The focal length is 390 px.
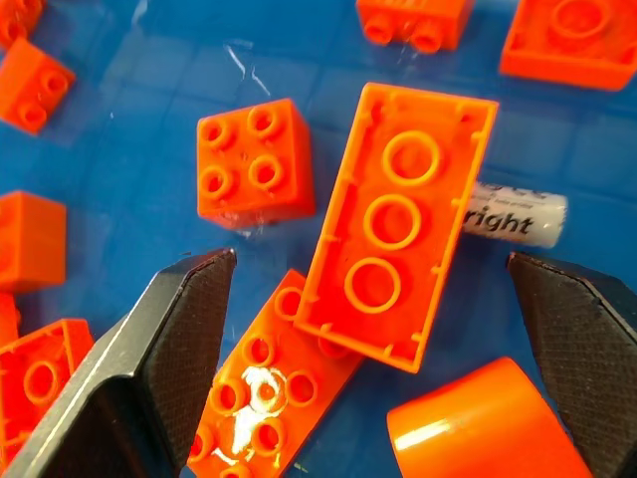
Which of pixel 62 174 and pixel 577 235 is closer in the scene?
pixel 577 235

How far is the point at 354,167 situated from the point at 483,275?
46 mm

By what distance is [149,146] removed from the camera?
14.9cm

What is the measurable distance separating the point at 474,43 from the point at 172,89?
4.29 inches

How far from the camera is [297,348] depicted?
104 mm

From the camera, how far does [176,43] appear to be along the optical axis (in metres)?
0.16

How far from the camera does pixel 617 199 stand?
10.4cm

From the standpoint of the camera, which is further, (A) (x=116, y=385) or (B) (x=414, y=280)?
(B) (x=414, y=280)

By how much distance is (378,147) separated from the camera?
0.09m

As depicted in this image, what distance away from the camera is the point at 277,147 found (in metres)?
0.11

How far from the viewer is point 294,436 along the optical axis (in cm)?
10.1

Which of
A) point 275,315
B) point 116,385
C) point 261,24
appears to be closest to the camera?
point 116,385

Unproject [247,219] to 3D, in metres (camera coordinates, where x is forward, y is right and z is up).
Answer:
(0.120, -0.020, 0.006)

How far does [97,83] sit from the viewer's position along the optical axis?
16.4 centimetres

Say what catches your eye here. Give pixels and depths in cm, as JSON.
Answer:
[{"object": "long upturned orange brick", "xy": [398, 224], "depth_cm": 9.1}, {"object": "batteries", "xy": [515, 215], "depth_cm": 9.7}]

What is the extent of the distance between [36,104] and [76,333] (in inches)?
4.05

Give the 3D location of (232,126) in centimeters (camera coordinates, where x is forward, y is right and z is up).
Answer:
(11.3, -2.3, 3.2)

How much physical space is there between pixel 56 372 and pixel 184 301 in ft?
0.25
